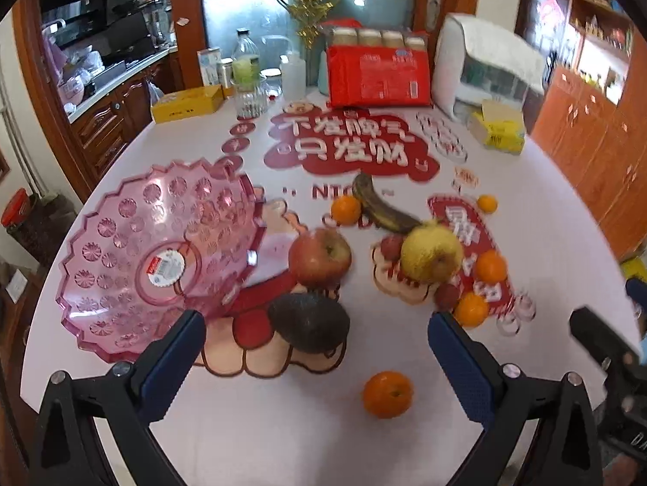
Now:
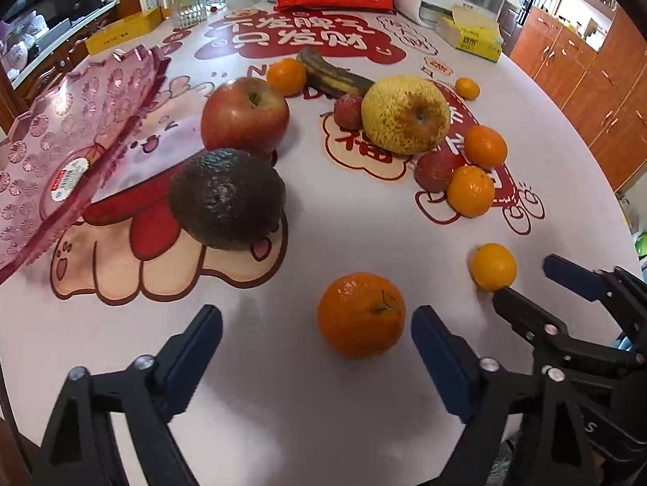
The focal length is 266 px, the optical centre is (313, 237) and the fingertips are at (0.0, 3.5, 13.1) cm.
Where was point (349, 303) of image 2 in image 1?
[381, 389]
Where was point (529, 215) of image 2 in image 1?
[520, 317]
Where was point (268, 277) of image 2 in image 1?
[334, 368]
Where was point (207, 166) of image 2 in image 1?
[302, 305]
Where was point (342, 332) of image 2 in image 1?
[374, 404]
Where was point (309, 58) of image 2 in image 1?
[363, 192]
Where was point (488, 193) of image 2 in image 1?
[482, 314]
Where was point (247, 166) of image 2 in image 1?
[328, 309]
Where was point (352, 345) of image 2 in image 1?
[380, 411]
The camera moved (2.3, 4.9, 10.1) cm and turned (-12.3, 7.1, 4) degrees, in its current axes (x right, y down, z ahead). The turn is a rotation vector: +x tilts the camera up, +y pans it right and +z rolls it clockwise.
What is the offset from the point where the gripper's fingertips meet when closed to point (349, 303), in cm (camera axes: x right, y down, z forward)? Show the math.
In image 1: (381, 389)
Lens distortion: too large to triangulate
Depth by eye ≈ 11.9 cm
Right of the camera = (x − centre x) × depth / focal length = (349 − 313) × 11.9 / 266 = 1.6 cm
Down from the camera = (y − centre y) × depth / focal length = (303 − 237) × 11.9 / 266 = 3.0 cm
Offset = (right, down, depth) − fingertips = (1.6, 3.0, 11.9) − (0.0, 3.5, 13.1) = (1.6, -0.5, -1.2) cm
Is that point where the fingertips would close? yes
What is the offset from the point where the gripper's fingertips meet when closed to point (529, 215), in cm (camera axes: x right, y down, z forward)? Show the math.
In image 1: (520, 317)
Lens distortion: too large to triangulate
Depth by eye ≈ 20.2 cm
Right of the camera ≈ 21.7 cm
Down from the camera ≈ -2.3 cm
Offset = (right, down, depth) − fingertips = (21.7, -2.3, 20.2) − (0.0, 3.5, 13.1) = (21.7, -5.8, 7.1) cm
Is that point where the fingertips would close? no
